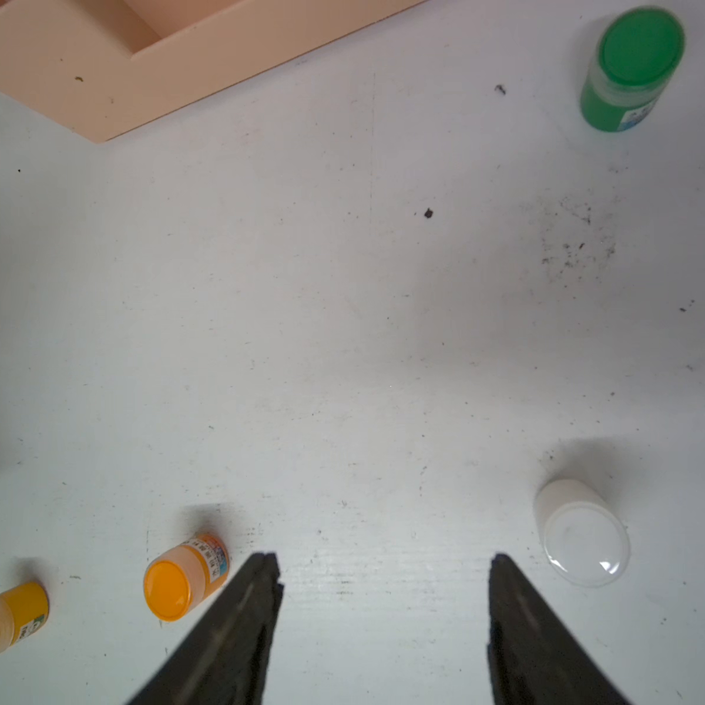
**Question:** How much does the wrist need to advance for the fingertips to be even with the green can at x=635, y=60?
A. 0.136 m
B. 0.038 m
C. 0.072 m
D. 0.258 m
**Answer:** A. 0.136 m

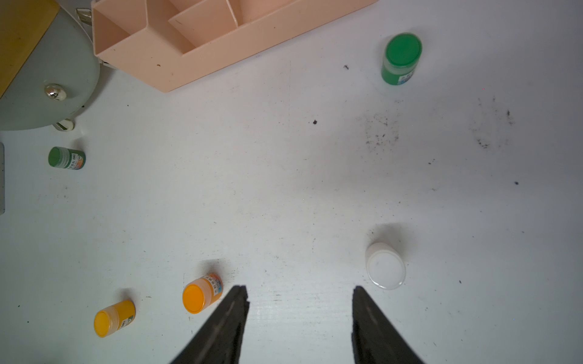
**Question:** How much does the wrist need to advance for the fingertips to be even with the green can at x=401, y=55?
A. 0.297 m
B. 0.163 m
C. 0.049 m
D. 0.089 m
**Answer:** B. 0.163 m

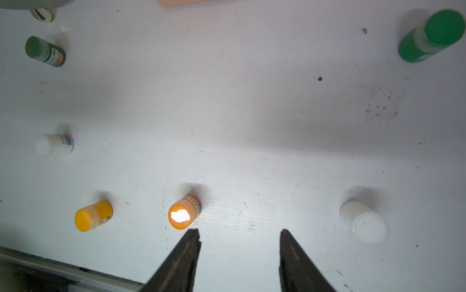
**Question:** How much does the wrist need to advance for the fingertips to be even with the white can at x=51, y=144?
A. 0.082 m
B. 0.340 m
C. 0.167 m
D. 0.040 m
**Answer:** C. 0.167 m

